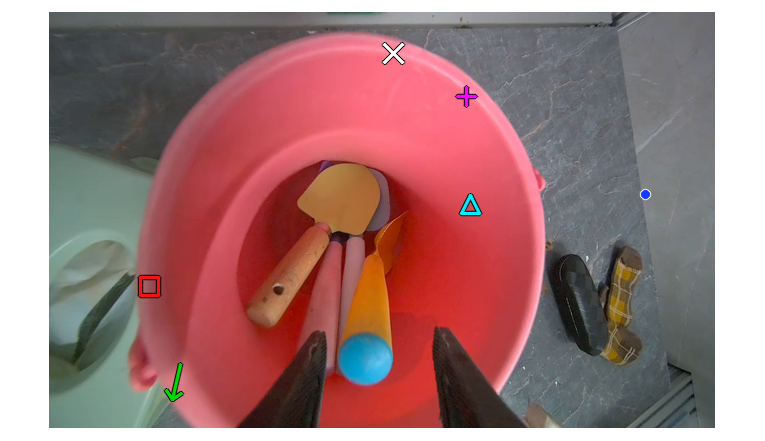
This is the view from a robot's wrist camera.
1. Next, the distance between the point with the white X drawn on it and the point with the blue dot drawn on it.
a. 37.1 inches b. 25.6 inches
b.
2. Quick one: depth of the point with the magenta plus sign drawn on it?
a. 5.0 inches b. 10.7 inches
a.
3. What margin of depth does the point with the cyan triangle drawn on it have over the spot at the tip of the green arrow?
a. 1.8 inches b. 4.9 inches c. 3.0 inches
c.
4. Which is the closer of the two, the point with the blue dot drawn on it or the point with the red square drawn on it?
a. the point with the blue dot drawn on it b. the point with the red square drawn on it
b.
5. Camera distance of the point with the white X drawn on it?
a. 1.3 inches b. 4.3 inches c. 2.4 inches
b.
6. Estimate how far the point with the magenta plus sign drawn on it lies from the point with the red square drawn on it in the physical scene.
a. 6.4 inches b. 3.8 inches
a.
